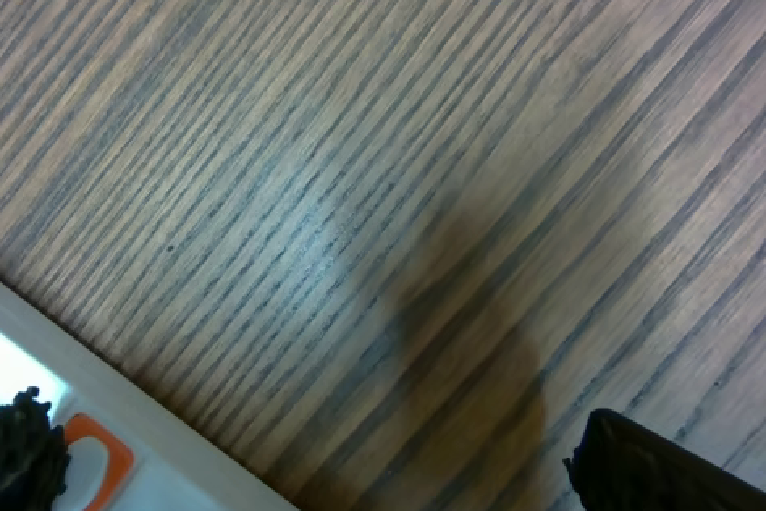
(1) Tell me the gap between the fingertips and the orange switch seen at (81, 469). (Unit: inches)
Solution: 1.9 in
